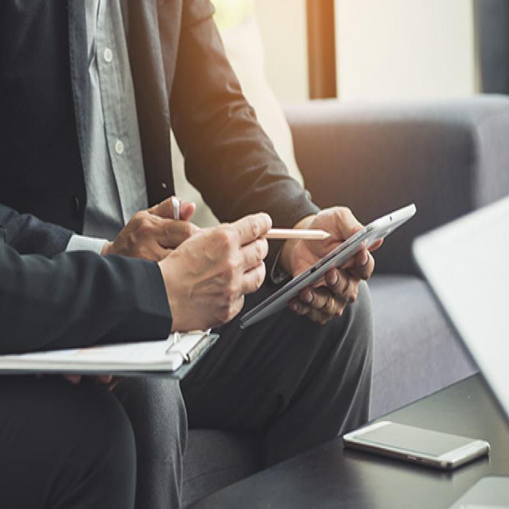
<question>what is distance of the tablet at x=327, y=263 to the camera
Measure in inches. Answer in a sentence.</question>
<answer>The tablet at x=327, y=263 is at a depth of 61.2 in.</answer>
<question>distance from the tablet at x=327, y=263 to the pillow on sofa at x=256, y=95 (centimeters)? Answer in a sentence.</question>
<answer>The vector from the tablet at x=327, y=263 to the pillow on sofa at x=256, y=95 has a length of 78.8 cm.</answer>
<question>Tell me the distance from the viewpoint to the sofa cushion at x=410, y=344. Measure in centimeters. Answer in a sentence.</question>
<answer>The sofa cushion at x=410, y=344 has a depth from the camera of 211.6 cm.</answer>
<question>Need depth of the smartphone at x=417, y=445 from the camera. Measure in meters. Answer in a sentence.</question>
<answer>The smartphone at x=417, y=445 is at a depth of 1.459 m.</answer>
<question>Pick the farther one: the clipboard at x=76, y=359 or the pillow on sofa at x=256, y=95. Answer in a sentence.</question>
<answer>Comparing the pillow on sofa at x=256, y=95 and the clipboard at x=76, y=359, the more distant object is the pillow on sofa.</answer>
